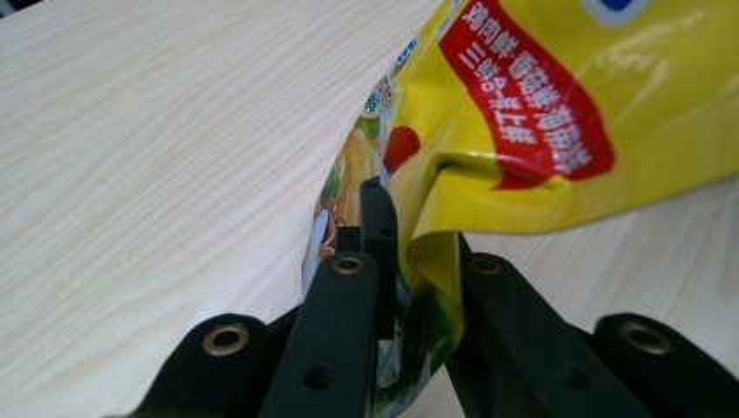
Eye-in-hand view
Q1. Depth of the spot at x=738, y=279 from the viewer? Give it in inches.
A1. About 6.6 in.

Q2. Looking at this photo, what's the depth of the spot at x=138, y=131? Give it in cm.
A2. Its depth is about 24.3 cm.

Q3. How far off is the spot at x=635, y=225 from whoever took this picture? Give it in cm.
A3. The camera is 18.4 cm from the spot at x=635, y=225.

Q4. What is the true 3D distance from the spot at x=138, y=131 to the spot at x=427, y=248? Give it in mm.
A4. Just about 243 mm.

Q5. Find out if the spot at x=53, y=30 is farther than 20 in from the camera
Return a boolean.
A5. False

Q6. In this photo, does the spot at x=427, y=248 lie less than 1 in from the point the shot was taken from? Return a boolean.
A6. False

